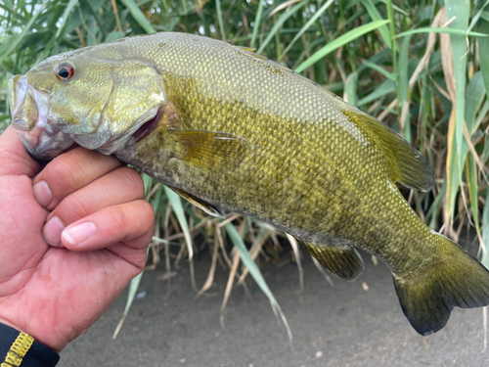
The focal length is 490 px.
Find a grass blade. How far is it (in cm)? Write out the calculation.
Pixel: (254, 270)
Edge pixels: (227, 224), (291, 339)
Size in pixels = sqrt((291 - 227)^2 + (339 - 224)^2) = 132 px
Real size ≈ 11.0 cm
Distance from the camera = focal length * real size / size in pixels = 490 * 11.0 / 132 = 40.8 cm
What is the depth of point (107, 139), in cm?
22.5
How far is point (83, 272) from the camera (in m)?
0.255
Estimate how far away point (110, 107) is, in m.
0.225
